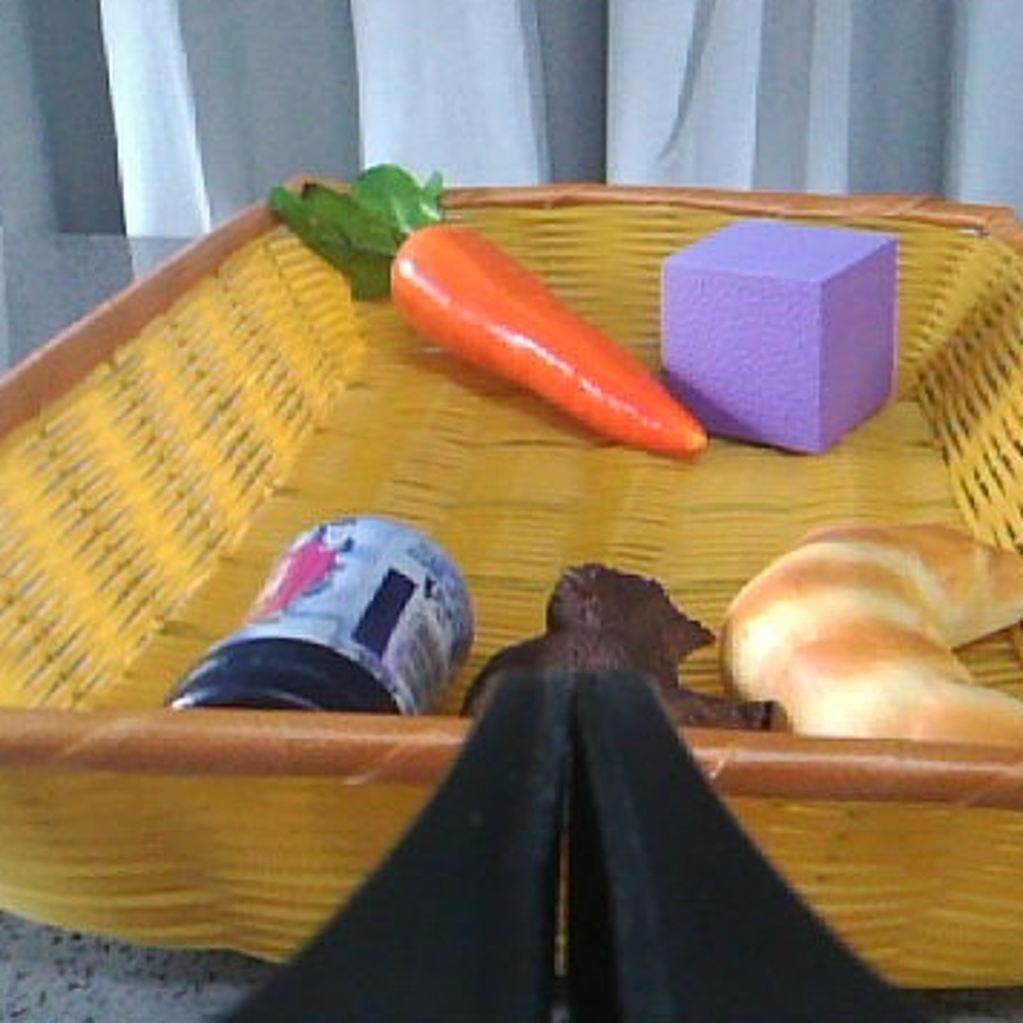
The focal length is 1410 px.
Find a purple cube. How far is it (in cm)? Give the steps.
Location: (780, 311)
Opposite edges: (665, 334), (895, 334)
Apparent size = 895 - 665 = 230 px
Actual size ≈ 8.0 cm
Depth = focal length * actual size / apparent size = 1410 * 8.0 / 230 = 49.0 cm
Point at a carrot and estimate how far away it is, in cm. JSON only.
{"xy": [452, 283], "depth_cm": 49.3}
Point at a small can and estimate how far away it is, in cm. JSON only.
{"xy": [363, 619], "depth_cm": 28.2}
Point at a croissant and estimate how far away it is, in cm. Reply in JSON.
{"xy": [843, 633], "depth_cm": 29.3}
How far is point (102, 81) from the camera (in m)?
0.77
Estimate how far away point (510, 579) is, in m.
0.39
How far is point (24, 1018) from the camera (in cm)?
25.7
